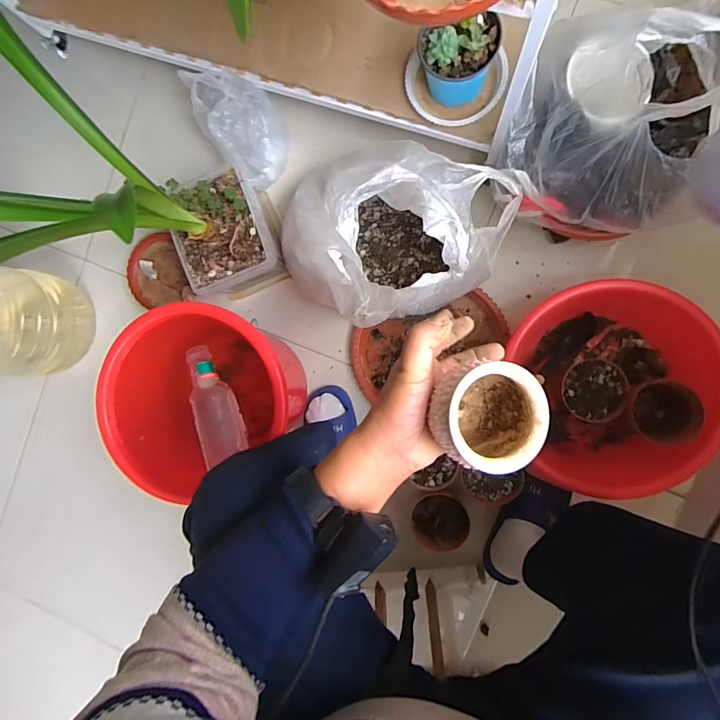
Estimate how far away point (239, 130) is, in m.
0.76
